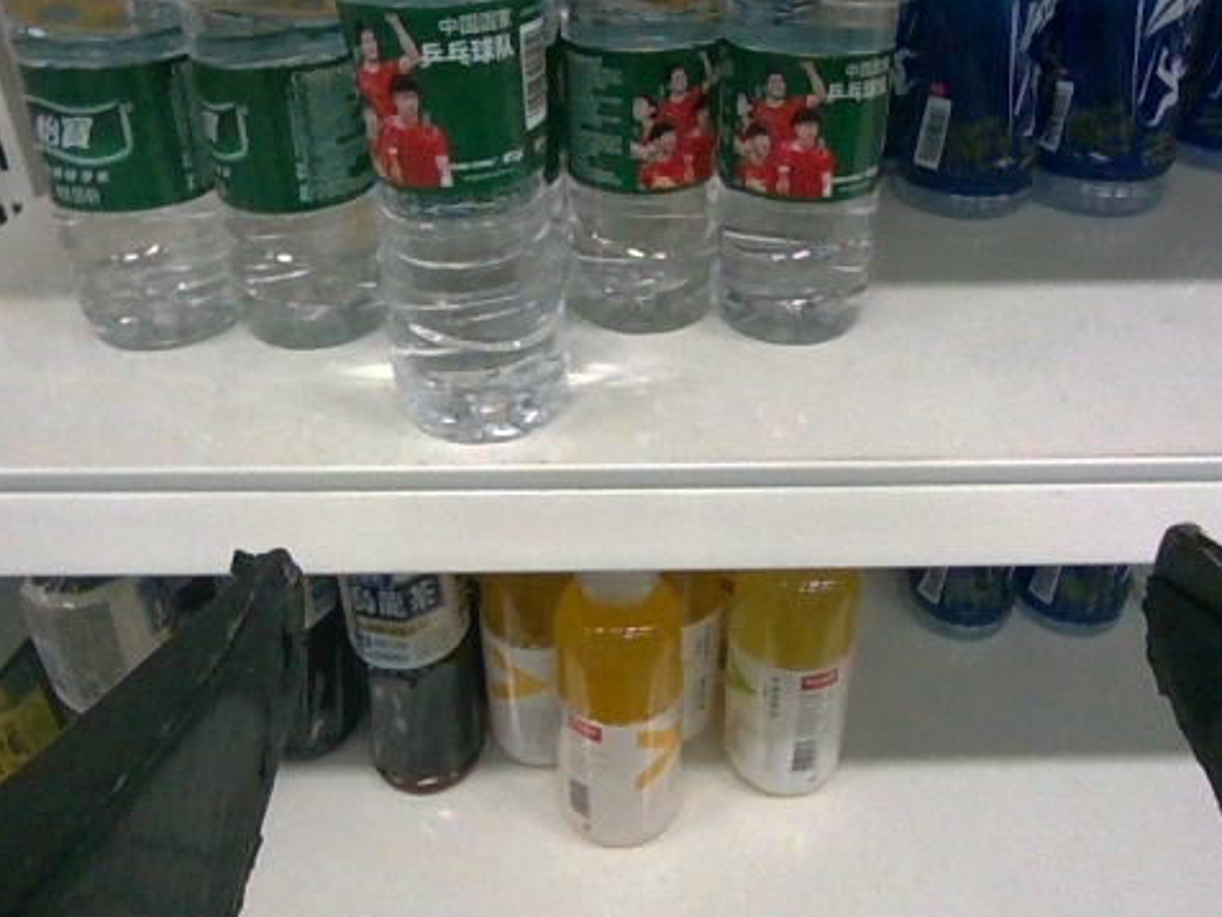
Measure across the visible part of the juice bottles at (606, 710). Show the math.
True size ≈ 6.0 cm
Edges: (562, 710), (682, 710)
Size in pixels = 682 − 562 = 120 px
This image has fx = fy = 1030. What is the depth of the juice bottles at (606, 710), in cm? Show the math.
Depth = focal length × true size ÷ size in pixels = 1030 × 6.0 ÷ 120 = 51.5 cm
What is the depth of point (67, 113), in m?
0.365
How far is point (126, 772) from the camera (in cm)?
7.0
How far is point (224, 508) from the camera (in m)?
0.340
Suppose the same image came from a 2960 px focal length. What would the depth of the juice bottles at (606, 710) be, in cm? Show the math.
Depth = focal length × true size ÷ size in pixels = 2960 × 6.0 ÷ 120 = 148.0 cm
